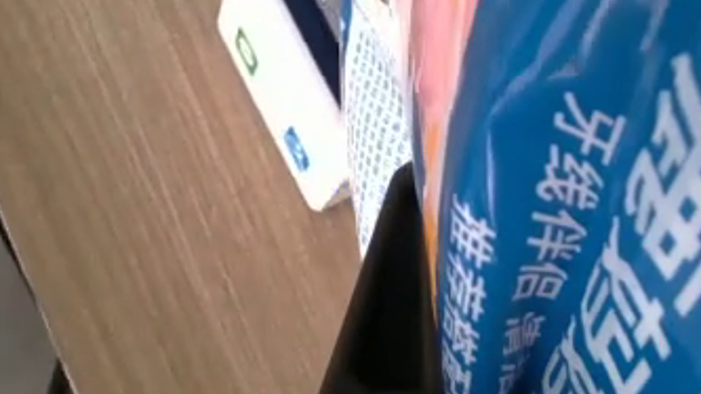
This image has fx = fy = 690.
**Question:** Camera-to-pixel (234, 197) range? I need it in centimetres. A rough figure will do. Write numbers in words.
**Answer:** Twenty-nine centimetres

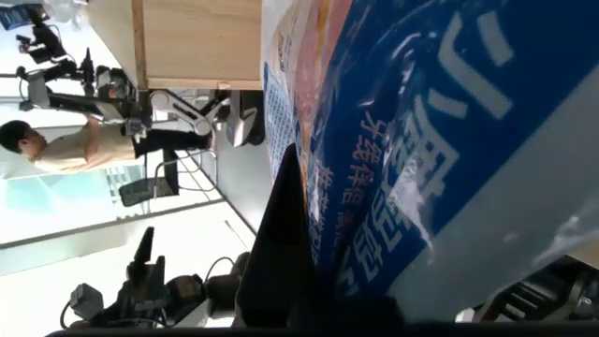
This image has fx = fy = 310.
**Question:** Camera-to-pixel (182, 217) range? I need it in centimetres. A rough figure will do. Write numbers in words.
**Answer:** Two hundred sixty-seven centimetres

